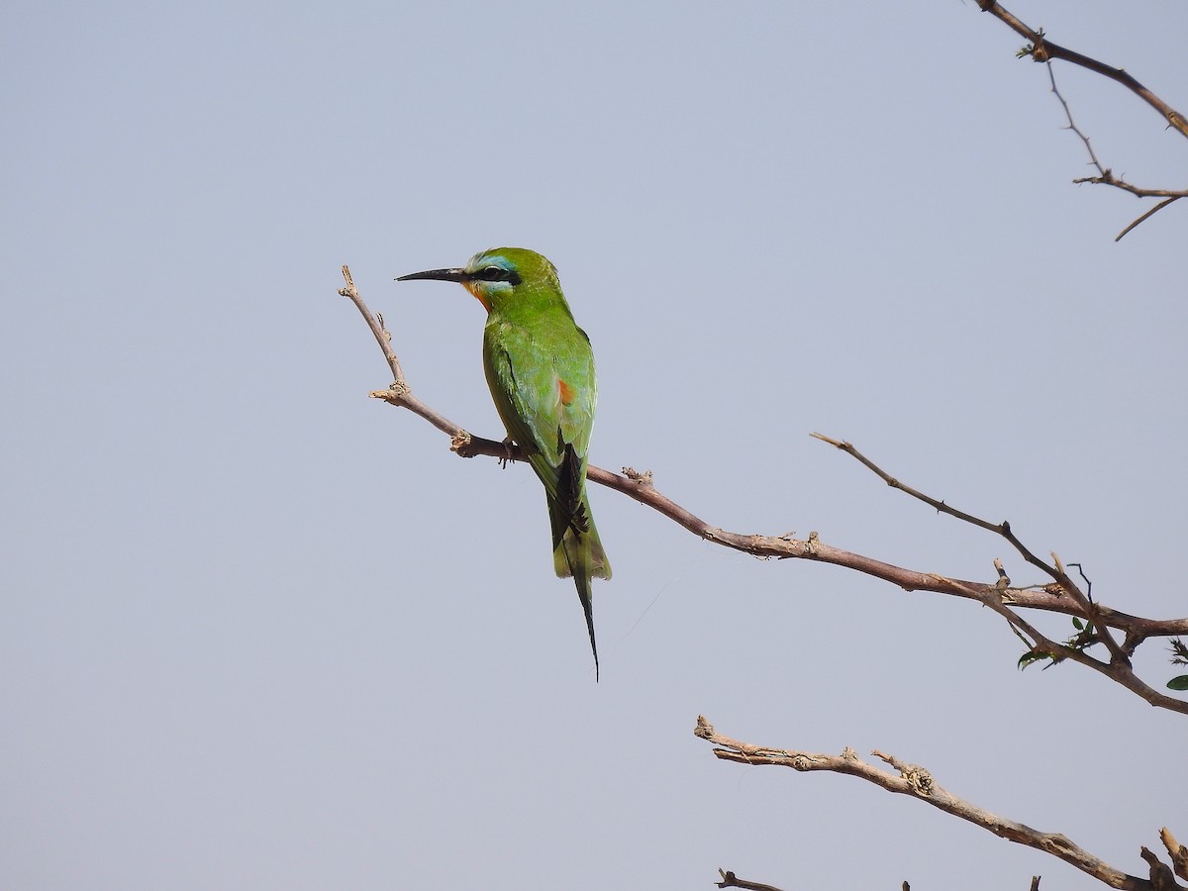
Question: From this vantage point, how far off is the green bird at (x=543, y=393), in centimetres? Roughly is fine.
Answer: 95

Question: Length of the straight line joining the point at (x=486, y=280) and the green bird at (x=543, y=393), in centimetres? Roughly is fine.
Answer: 14

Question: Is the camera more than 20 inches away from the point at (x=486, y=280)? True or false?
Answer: true

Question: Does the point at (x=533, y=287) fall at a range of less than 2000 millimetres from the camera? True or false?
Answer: true

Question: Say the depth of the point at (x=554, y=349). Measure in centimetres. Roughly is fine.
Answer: 99

